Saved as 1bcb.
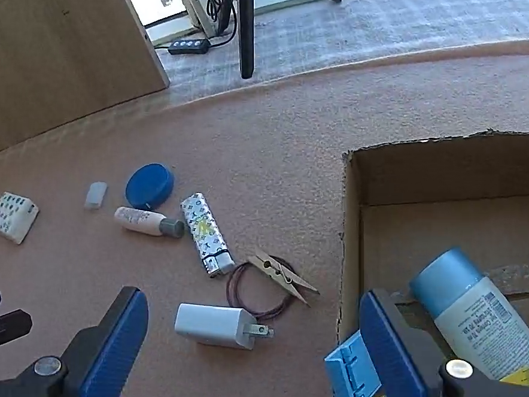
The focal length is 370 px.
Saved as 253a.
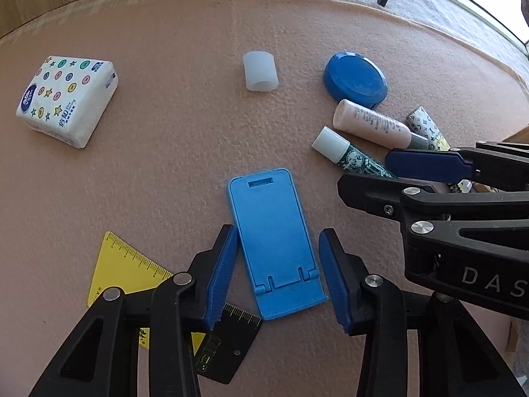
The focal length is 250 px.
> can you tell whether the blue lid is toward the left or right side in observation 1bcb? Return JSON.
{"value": "left"}
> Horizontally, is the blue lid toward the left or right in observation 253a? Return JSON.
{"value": "right"}
